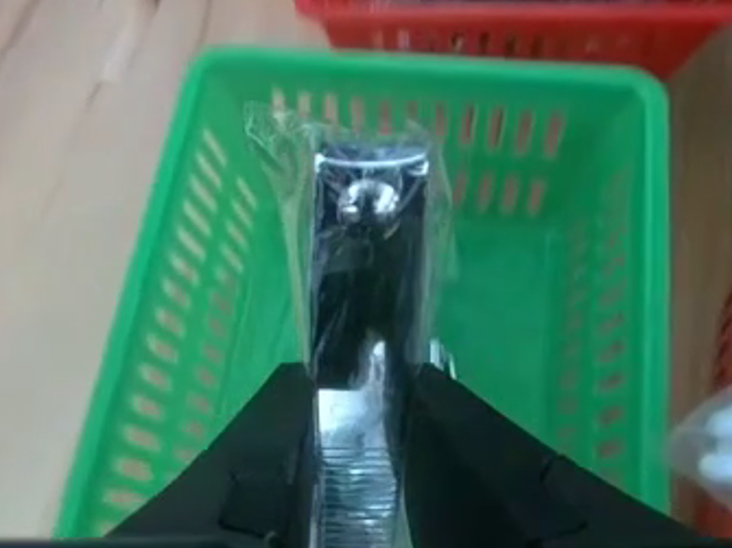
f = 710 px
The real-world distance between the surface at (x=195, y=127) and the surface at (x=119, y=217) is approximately 6.7 centimetres.
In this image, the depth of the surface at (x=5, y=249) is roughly 22.3 centimetres.
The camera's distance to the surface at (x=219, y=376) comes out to 19.6 centimetres.
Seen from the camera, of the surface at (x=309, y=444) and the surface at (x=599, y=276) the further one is the surface at (x=599, y=276).
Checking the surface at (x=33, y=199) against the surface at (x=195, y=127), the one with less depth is the surface at (x=195, y=127).
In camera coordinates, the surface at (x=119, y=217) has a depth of 22.6 centimetres.
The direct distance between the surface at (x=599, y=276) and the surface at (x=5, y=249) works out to 18.1 centimetres.
